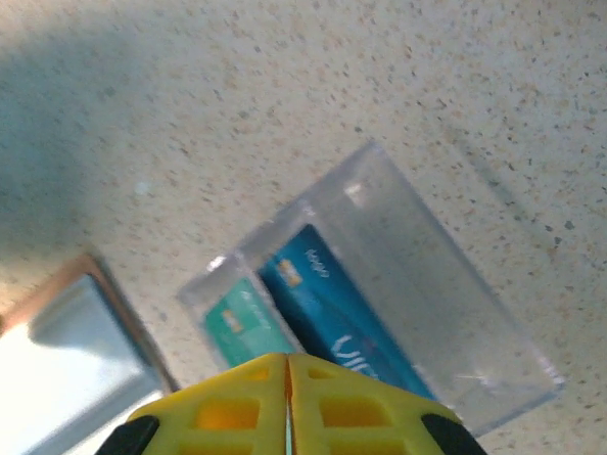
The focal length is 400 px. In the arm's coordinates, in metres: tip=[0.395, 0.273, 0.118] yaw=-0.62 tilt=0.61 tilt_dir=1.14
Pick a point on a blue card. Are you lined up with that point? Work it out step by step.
Blue card: at (341, 313)
Spot straight below the gripper: (309, 335)
Gap right in the image ≈ 0.013 m
Gap up in the image ≈ 0.009 m
Image right, in the arm's axes = (cos(yaw), sin(yaw)) = (cos(-0.62), sin(-0.62)) = (0.814, -0.581)
Image up, in the arm's axes = (-sin(yaw), cos(yaw)) = (0.581, 0.814)
Move = gap right * image right + gap up * image up = 0.013 * (0.814, -0.581) + 0.009 * (0.581, 0.814) = (0.016, 0.000) m
Target = tip + move = (0.395, 0.273) + (0.016, 0.000) = (0.411, 0.273) m
Distance to move = sqrt(0.016^2 + 0.000^2) = 0.016 m
Lined up (within 0.02 m)? 0.016 < 0.02, so yes
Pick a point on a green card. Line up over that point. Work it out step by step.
Green card: at (245, 328)
Spot straight below the gripper: (309, 335)
Gap right in the image ≈ -0.028 m
Gap up in the image ≈ 0.001 m
Image right, in the arm's axes = (cos(yaw), sin(yaw)) = (cos(-0.62), sin(-0.62)) = (0.814, -0.581)
Image up, in the arm's axes = (-sin(yaw), cos(yaw)) = (0.581, 0.814)
Move = gap right * image right + gap up * image up = -0.028 * (0.814, -0.581) + 0.001 * (0.581, 0.814) = (-0.022, 0.017) m
Target = tip + move = (0.395, 0.273) + (-0.022, 0.017) = (0.373, 0.290) m
Distance to move = sqrt((-0.022)^2 + 0.017^2) = 0.028 m
Already lined up (within 0.02 m)? 0.028 >= 0.02, so no
